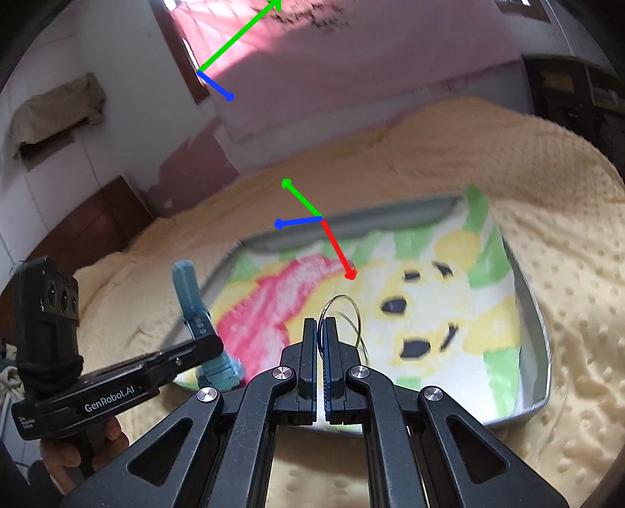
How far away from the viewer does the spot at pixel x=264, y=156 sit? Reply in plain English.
Around 102.2 cm.
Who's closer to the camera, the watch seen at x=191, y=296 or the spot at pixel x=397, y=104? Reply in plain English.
The closer one is the watch seen at x=191, y=296.
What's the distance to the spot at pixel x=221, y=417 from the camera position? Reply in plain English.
The spot at pixel x=221, y=417 sits about 6.0 cm away.
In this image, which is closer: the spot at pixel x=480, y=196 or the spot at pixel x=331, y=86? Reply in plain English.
It's the spot at pixel x=480, y=196.
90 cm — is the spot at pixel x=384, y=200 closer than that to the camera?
yes
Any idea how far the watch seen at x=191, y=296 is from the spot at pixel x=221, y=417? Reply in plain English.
approx 12.8 cm
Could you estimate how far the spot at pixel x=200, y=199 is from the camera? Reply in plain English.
It's 128.7 cm away.
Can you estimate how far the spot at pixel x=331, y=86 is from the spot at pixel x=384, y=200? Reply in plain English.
My estimate is 61.5 cm.
